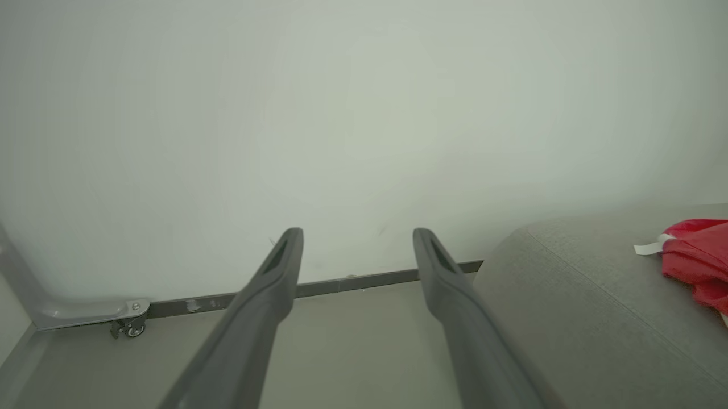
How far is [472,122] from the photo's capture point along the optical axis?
2.186 feet

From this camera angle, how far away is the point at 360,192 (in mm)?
676

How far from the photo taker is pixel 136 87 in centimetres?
45.3

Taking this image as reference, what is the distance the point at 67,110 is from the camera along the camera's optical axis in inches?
17.23

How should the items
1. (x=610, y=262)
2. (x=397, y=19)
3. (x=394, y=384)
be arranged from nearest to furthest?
(x=610, y=262)
(x=397, y=19)
(x=394, y=384)

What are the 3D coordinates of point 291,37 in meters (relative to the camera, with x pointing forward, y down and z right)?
(0.483, -0.316, -0.129)

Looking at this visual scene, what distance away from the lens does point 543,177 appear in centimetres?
83.1

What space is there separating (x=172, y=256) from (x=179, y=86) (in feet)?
1.207

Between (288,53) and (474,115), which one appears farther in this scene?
(474,115)

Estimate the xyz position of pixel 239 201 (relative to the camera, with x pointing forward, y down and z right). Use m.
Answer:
(0.601, -0.031, -0.271)

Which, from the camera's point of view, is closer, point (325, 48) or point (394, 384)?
point (325, 48)

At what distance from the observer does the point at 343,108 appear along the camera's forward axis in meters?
0.567

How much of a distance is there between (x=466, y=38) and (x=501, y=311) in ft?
1.846

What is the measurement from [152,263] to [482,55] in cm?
86.0

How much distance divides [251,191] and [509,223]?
2.567 feet

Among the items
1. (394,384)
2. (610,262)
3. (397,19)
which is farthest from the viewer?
(394,384)

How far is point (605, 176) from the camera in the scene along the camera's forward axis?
90.6cm

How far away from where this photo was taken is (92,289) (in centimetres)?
59.2

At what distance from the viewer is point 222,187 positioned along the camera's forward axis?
0.576 meters

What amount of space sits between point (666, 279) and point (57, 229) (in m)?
1.064

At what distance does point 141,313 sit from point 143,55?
1.747ft

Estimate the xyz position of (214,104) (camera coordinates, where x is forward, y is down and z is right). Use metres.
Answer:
(0.500, -0.204, -0.275)

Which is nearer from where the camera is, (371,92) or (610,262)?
(610,262)
